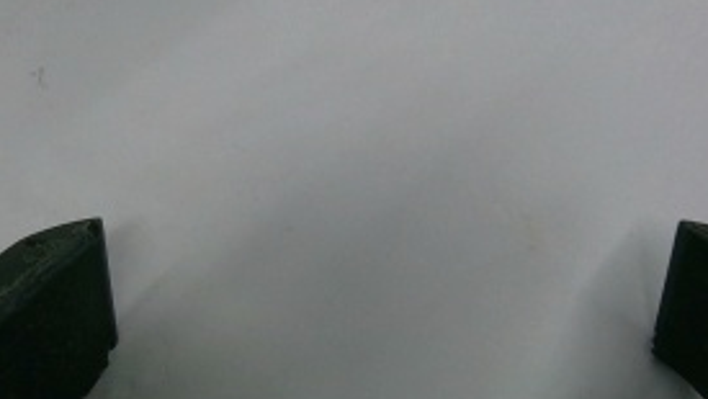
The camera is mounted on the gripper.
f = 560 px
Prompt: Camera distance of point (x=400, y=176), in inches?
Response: 4.6 in

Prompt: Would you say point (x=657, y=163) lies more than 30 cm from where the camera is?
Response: No

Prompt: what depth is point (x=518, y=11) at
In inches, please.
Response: 5.4 in

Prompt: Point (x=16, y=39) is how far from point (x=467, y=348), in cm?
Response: 12.2 cm

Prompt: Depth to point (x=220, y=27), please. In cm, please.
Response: 13.2 cm

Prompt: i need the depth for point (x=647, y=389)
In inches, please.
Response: 3.9 in

